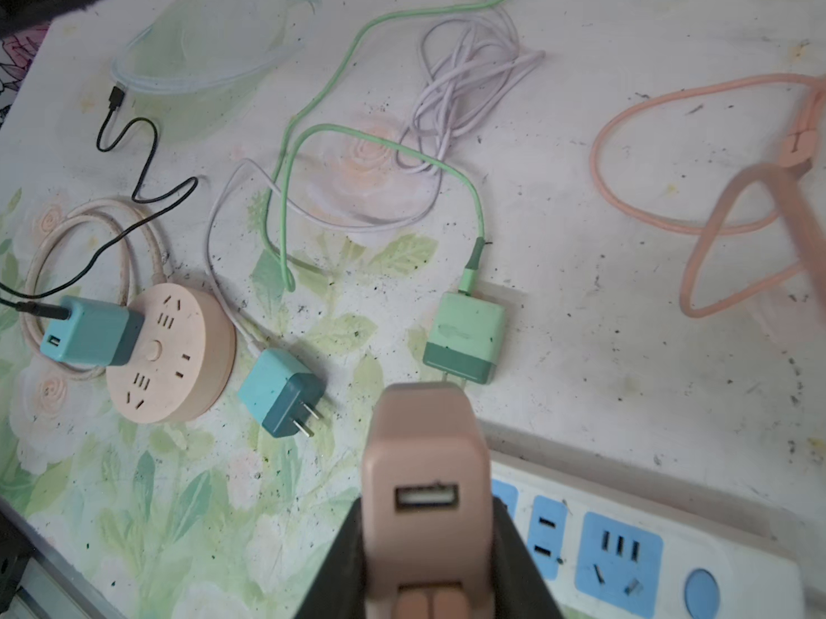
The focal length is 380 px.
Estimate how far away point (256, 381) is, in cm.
25.9
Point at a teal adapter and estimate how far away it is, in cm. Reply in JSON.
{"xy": [90, 338], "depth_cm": 26.3}
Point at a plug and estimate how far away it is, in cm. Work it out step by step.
Location: (280, 394)
Endpoints: (248, 375), (320, 417)
Size in pixels = sqrt((320 - 248)^2 + (417 - 375)^2) = 83 px
Physical size: about 5.6 cm
Depth = focal length * physical size / size in pixels = 380 * 5.6 / 83 = 25.6 cm
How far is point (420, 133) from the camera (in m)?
0.287
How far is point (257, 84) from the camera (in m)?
0.353
